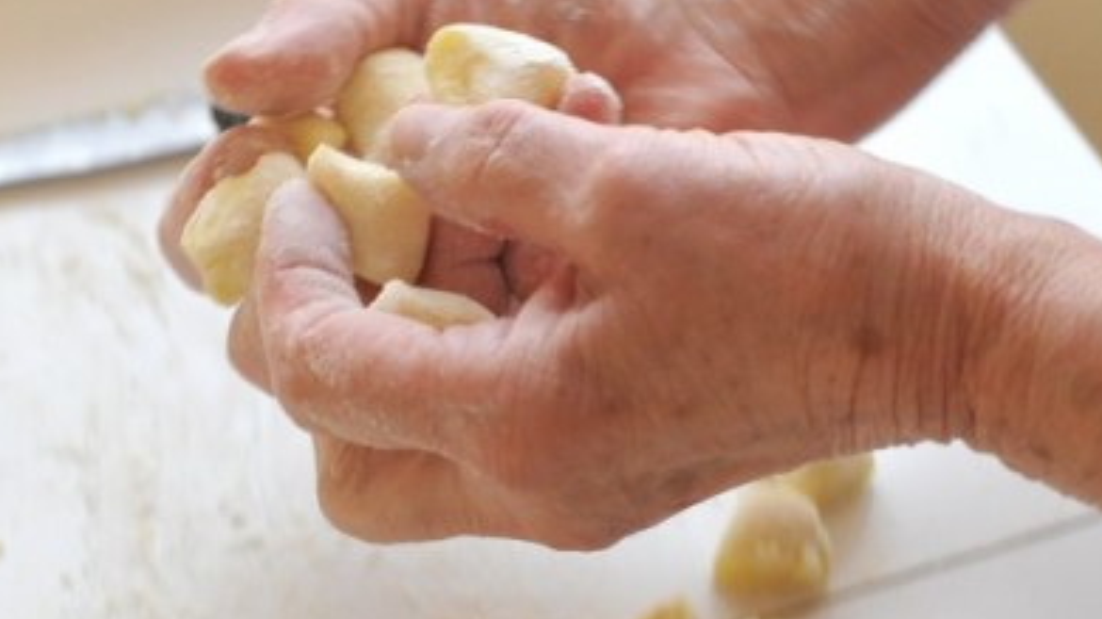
- Is it the knife blade seen at (4, 162) or the ball of dough in hands seen at (233, 227) that's closer to the camera?
- The ball of dough in hands
- Estimate, in the real 3D scene, the distance from the ball of dough in hands seen at (233, 227) to the knife blade seen at (4, 162).
- Approximately 12.9 cm
